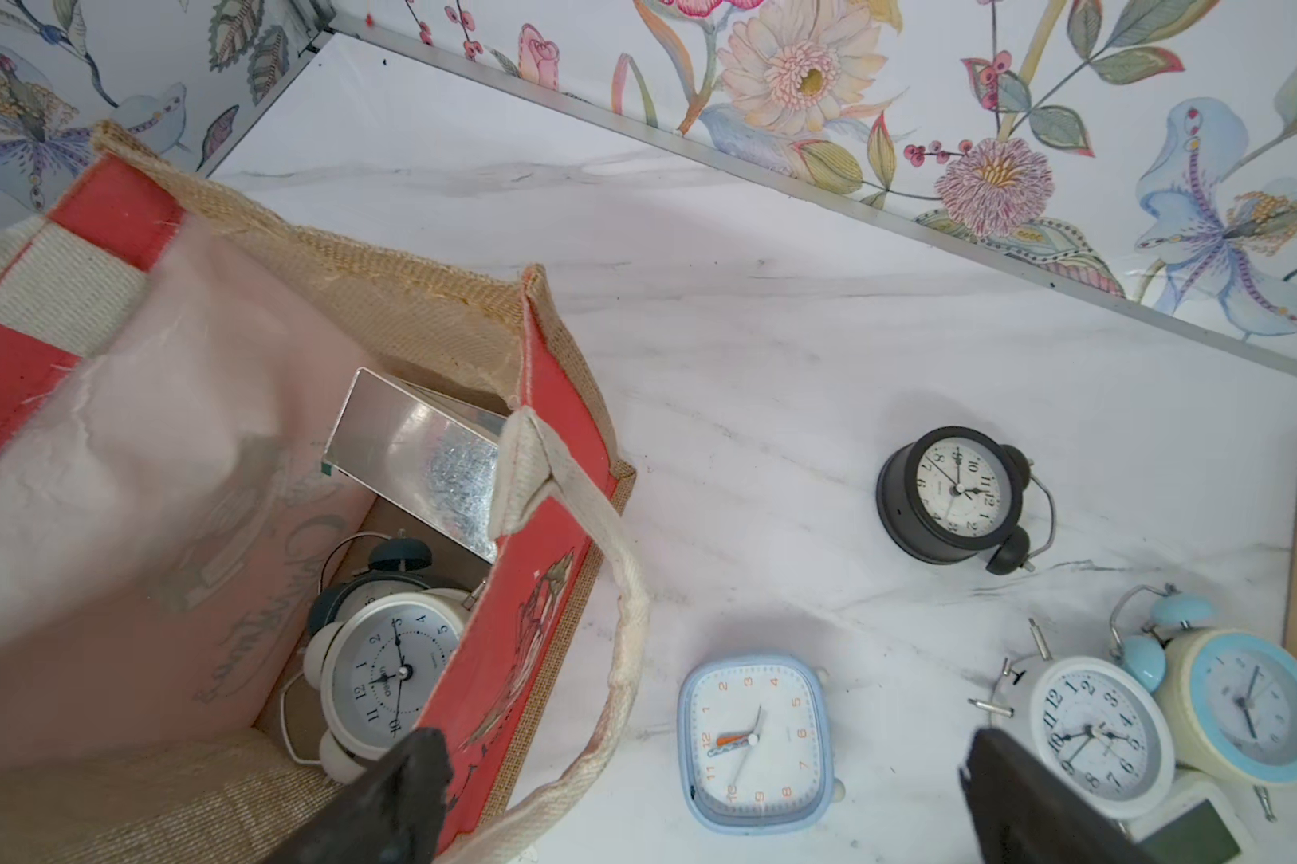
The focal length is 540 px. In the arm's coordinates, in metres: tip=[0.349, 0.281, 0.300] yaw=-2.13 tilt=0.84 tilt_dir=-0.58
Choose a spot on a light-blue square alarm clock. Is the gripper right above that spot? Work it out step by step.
Light-blue square alarm clock: at (757, 742)
Where the gripper would land: (699, 706)
Gap right in the picture ≈ 0.035 m
Gap up in the picture ≈ -0.018 m
Picture right, in the arm's axes = (cos(yaw), sin(yaw)) = (cos(-2.13), sin(-2.13)) = (-0.531, -0.848)
Picture up, in the arm's axes = (-sin(yaw), cos(yaw)) = (0.848, -0.531)
Move = gap right × picture right + gap up × picture up = 0.035 × (-0.531, -0.848) + (-0.018) × (0.848, -0.531) = (-0.034, -0.020) m
Target = tip + move = (0.349, 0.281) + (-0.034, -0.020) = (0.315, 0.261) m
Distance to move = √((-0.034)² + (-0.020)²) = 0.039 m
Lined up (within 0.02 m)? 0.039 ≥ 0.02, so no
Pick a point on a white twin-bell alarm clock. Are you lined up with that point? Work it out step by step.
White twin-bell alarm clock: at (388, 664)
Where the gripper would land: (699, 706)
Gap right in the picture ≈ -0.157 m
Gap up in the picture ≈ 0.020 m
Picture right, in the arm's axes = (cos(yaw), sin(yaw)) = (cos(-2.13), sin(-2.13)) = (-0.531, -0.848)
Picture up, in the arm's axes = (-sin(yaw), cos(yaw)) = (0.848, -0.531)
Move = gap right × picture right + gap up × picture up = -0.157 × (-0.531, -0.848) + 0.020 × (0.848, -0.531) = (0.100, 0.123) m
Target = tip + move = (0.349, 0.281) + (0.100, 0.123) = (0.449, 0.404) m
Distance to move = √(0.100² + 0.123²) = 0.159 m
Lined up (within 0.02 m)? 0.159 ≥ 0.02, so no
